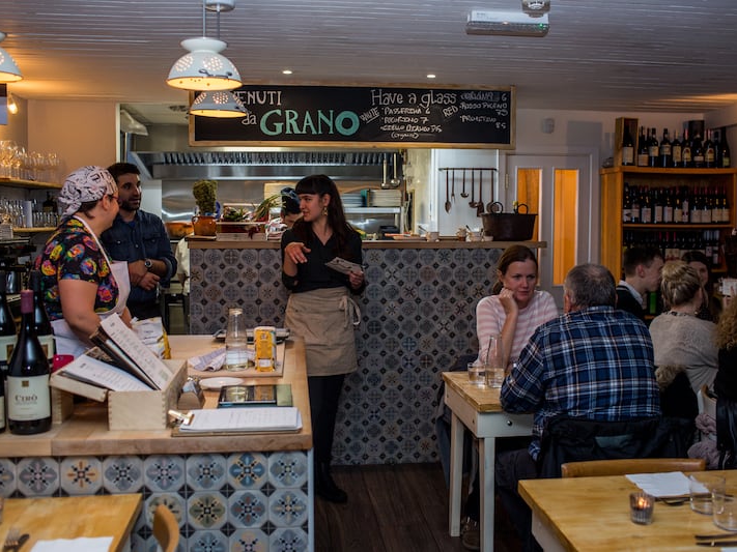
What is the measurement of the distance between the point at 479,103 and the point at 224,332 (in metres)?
3.10

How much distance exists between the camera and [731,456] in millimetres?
3045

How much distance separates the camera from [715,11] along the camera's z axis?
4.04 m

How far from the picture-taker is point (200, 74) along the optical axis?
10.6 feet

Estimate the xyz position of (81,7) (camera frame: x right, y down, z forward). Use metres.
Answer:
(-1.45, -1.36, 4.01)

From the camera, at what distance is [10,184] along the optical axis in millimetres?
6463

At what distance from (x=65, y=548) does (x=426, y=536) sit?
2529mm

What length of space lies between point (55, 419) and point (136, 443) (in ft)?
0.99

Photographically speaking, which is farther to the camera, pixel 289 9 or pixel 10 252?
pixel 10 252

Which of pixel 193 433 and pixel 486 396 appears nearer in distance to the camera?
pixel 193 433

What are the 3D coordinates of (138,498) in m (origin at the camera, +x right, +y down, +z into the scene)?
(-0.58, 0.56, 2.00)

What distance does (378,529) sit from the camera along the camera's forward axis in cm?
403

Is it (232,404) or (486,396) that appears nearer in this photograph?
(232,404)

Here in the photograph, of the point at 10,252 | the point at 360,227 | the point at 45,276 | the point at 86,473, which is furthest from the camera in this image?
the point at 360,227

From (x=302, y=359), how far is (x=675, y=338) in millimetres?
1762

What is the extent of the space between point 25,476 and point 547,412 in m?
1.75

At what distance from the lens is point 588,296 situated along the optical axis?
288cm

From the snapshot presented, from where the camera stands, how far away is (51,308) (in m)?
2.71

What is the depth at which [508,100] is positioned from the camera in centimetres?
614

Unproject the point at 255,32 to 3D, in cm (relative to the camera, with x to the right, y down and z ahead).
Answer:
(-64, -138, 449)

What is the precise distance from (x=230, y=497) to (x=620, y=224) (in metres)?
5.52

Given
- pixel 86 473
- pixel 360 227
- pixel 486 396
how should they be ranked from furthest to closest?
pixel 360 227 > pixel 486 396 > pixel 86 473

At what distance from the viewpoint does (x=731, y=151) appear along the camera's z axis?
7116 mm
